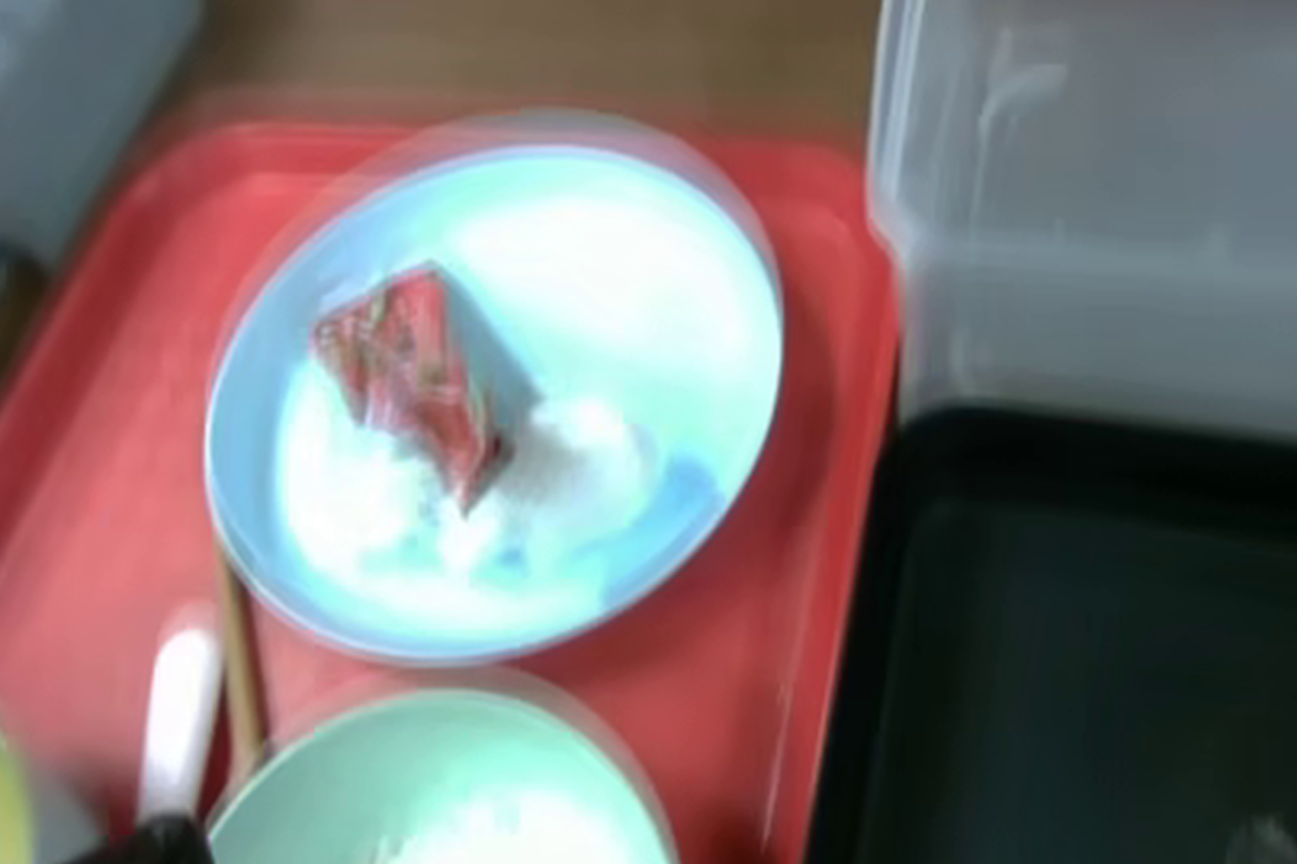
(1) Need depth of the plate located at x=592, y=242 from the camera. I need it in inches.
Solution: 14.1
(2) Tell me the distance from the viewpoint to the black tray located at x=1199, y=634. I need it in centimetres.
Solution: 27.5
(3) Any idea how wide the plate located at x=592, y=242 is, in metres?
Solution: 0.185
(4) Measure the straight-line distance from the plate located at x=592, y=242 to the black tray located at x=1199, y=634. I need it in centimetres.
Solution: 22.6
